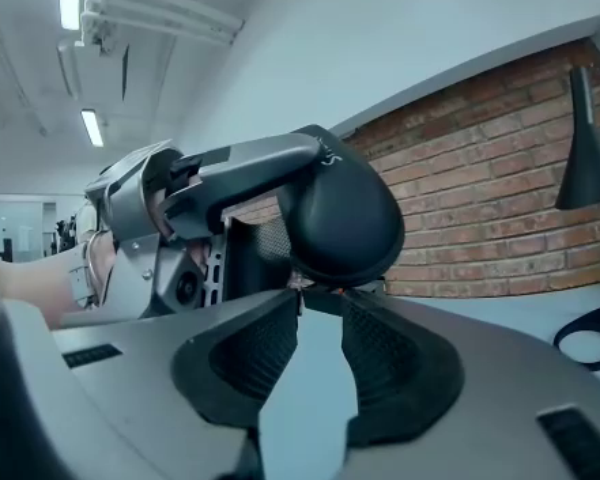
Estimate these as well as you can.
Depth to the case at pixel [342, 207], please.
0.107 meters or so.

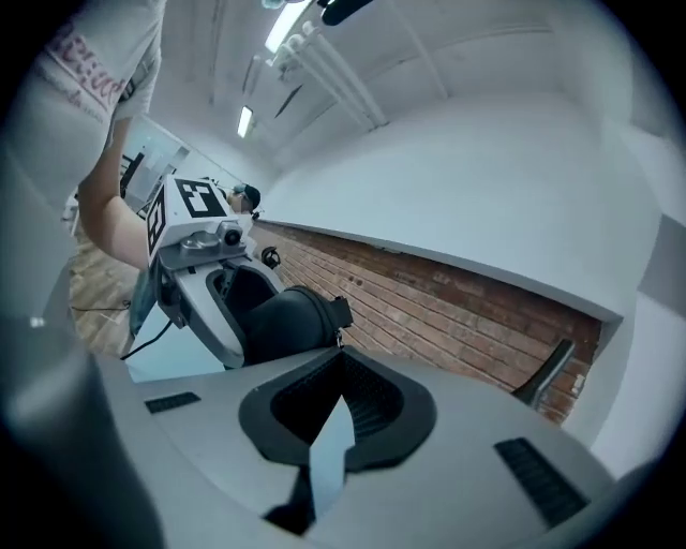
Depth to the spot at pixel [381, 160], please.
1.102 meters or so.

